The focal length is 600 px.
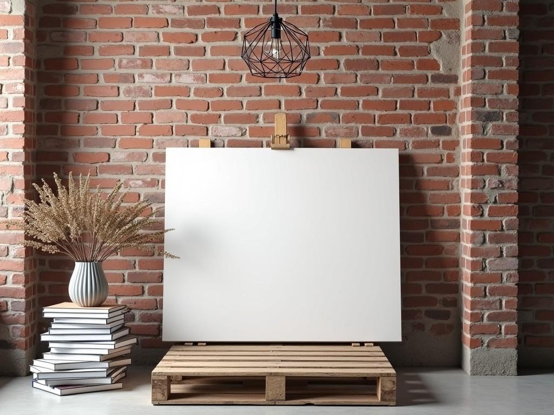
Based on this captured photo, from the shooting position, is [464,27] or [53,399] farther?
[464,27]

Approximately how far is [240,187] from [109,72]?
119 centimetres

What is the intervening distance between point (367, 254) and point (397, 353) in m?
0.73

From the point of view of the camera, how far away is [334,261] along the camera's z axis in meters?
3.92

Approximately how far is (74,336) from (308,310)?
144 cm

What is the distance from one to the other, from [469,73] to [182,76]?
1.88 m

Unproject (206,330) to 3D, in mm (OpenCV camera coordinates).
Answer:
(-456, 798, 3895)

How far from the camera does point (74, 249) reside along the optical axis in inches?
144

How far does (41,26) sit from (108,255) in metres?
1.62

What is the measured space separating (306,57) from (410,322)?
1.92 meters

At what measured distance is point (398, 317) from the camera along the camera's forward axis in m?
3.91

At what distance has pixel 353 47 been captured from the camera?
404 centimetres

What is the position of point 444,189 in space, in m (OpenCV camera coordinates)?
(1.13, -0.12, 4.07)

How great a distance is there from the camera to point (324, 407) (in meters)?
3.27

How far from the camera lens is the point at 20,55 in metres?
3.83

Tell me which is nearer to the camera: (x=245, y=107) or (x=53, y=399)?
(x=53, y=399)

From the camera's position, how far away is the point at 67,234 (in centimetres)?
405

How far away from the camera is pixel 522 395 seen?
3.45m

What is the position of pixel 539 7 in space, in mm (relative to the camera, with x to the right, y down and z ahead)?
(1763, -1342, 4047)

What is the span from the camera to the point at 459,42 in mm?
4043
